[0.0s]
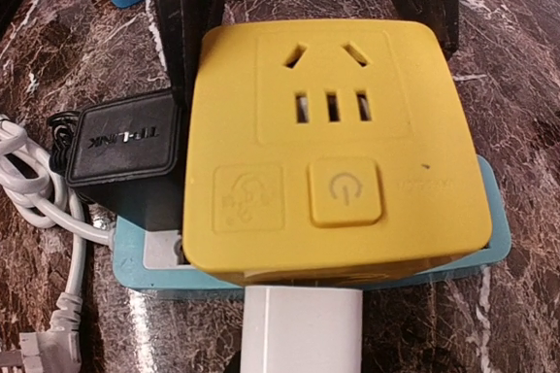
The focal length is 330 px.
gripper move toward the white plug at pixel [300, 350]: 0.00 m to the right, 0.03 m up and 0.02 m back.
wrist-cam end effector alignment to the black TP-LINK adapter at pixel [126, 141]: 0.04 m to the left and 0.07 m up.
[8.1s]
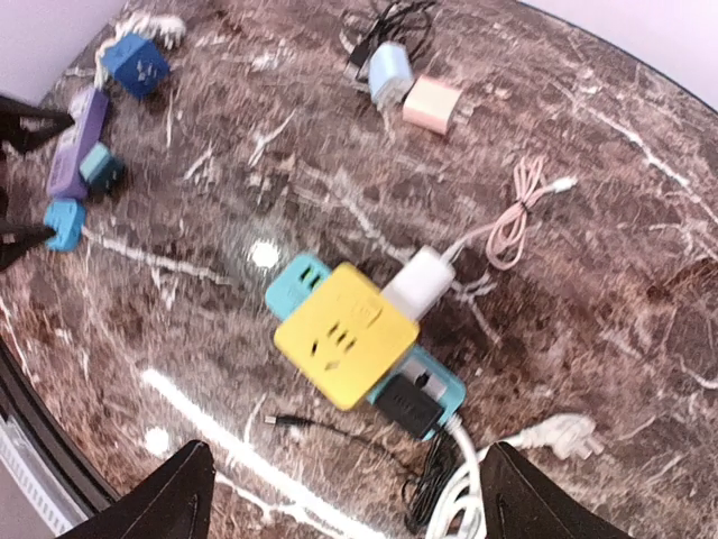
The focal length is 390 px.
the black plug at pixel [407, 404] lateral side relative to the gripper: Right.
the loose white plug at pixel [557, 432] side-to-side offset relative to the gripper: 0.15 m to the right.
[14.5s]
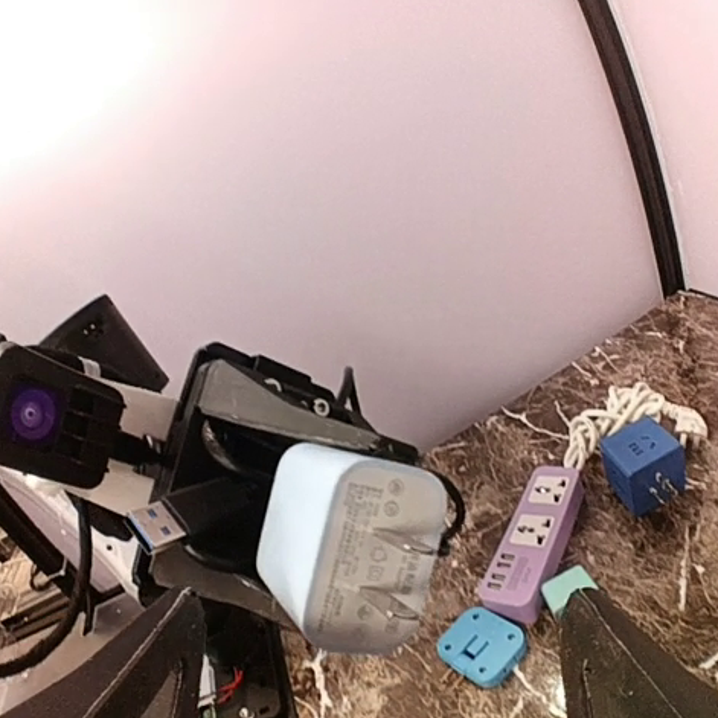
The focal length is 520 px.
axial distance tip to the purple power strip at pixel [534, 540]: 0.25 m.
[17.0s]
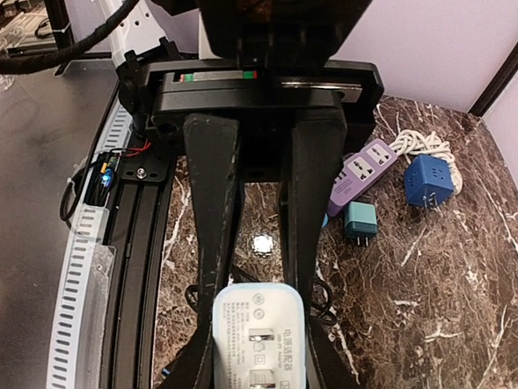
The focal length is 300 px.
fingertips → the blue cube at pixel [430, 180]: 0.40 m.
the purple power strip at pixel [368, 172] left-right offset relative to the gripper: 0.16 m to the right.
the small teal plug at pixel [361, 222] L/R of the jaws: Right.
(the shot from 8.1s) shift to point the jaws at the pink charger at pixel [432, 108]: 0.07 m to the right and 0.08 m up.
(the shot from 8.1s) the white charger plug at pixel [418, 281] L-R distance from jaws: 0.04 m to the right.
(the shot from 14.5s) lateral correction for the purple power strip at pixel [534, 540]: Right.
